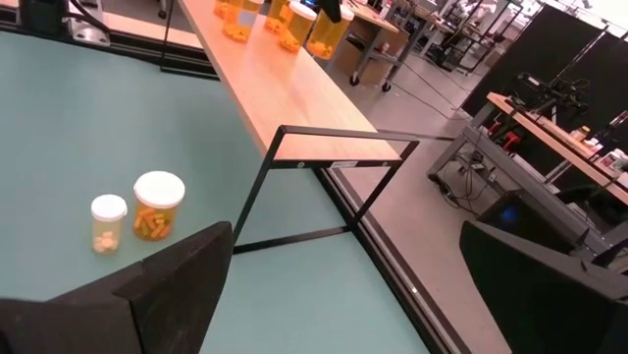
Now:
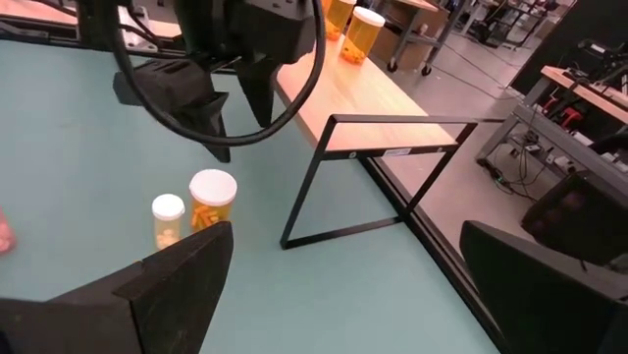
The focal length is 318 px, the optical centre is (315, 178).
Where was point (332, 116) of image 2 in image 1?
[281, 127]
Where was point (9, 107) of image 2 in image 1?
out of view
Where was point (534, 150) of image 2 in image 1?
[479, 169]
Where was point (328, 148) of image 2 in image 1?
[276, 158]
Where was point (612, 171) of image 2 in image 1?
[543, 191]
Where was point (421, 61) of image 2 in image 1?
[382, 77]
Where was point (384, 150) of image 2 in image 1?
[331, 162]
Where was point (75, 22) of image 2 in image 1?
[15, 4]
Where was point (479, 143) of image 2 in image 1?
[431, 159]
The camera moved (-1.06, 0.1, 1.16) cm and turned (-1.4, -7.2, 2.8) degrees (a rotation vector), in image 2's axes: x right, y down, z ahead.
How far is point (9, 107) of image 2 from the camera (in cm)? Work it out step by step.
Match in image 1: out of view, so can't triangulate
Estimated depth ≈ 37.6 cm
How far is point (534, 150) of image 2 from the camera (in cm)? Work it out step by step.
Match in image 1: (479, 169)
Lens distortion: small
With the camera's turn undone = (479, 169) rotated by (1.4, 7.2, -2.8) degrees = (533, 151)
Disparity in x = 533 - 534 = -1 px, too small to triangulate
Estimated depth ≈ 247.7 cm
